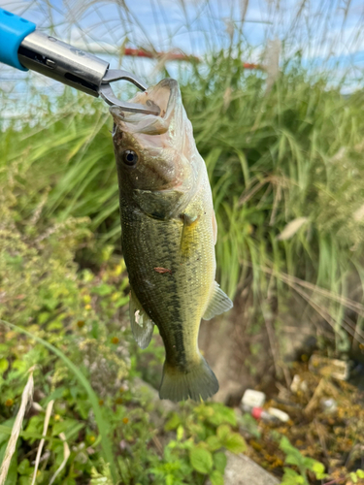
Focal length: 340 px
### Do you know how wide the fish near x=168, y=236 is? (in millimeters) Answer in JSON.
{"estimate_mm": 81}

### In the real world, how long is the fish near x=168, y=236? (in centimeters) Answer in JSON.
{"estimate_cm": 27.0}

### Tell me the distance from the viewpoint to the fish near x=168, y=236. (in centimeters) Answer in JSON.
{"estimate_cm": 29.4}

